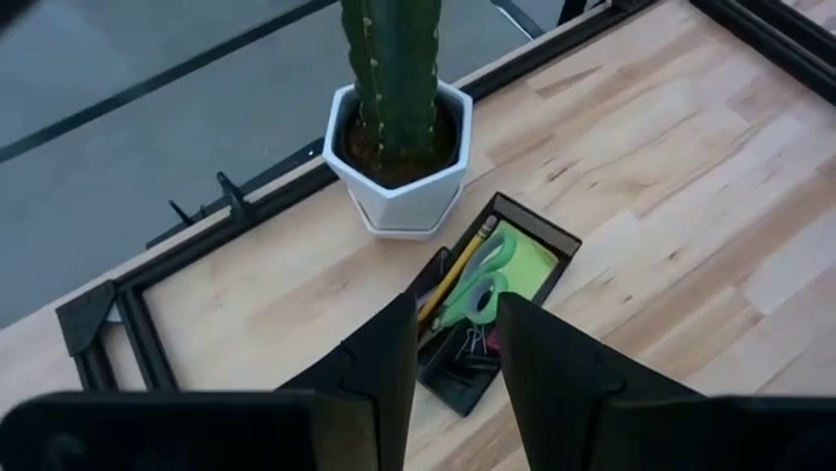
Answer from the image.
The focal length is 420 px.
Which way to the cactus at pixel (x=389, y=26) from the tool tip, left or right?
Left.

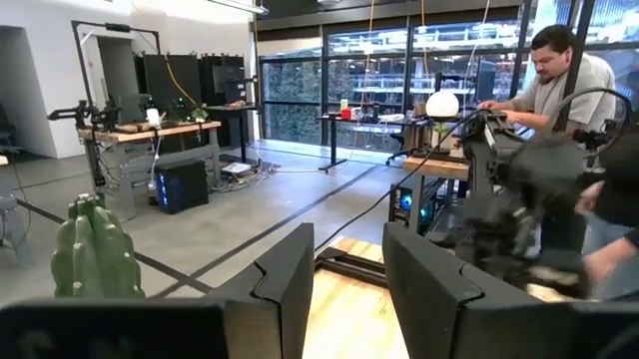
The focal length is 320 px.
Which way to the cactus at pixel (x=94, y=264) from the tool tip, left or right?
Left.

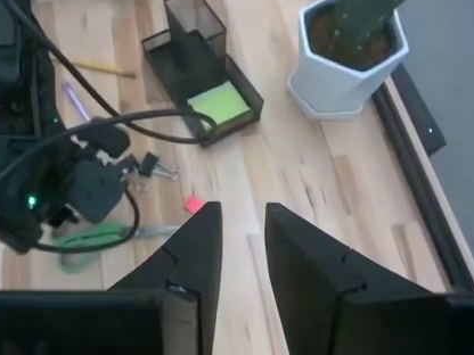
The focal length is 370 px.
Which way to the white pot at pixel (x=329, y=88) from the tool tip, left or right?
Right.

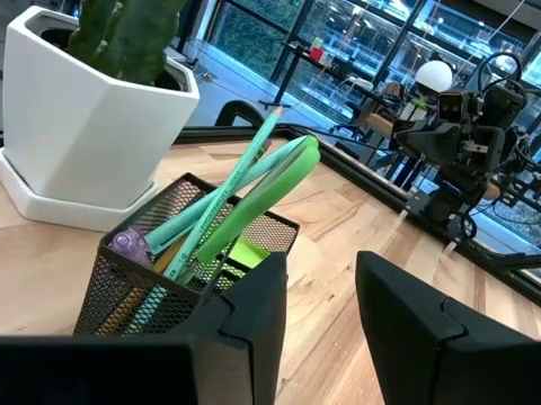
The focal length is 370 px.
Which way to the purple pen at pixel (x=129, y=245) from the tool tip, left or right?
Left.

